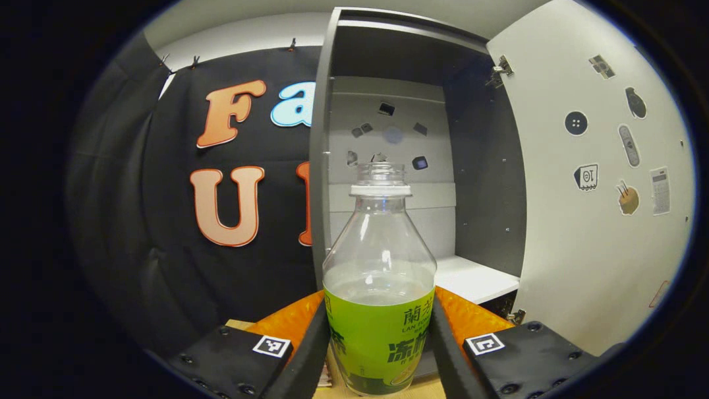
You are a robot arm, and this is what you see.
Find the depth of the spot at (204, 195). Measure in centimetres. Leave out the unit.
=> 60.8
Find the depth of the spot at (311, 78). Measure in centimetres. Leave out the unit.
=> 67.4
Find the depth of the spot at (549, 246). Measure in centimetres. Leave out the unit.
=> 22.6
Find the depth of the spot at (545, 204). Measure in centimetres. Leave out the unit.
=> 24.3
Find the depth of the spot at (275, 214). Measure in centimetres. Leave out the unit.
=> 63.6
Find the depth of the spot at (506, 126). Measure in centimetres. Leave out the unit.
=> 32.7
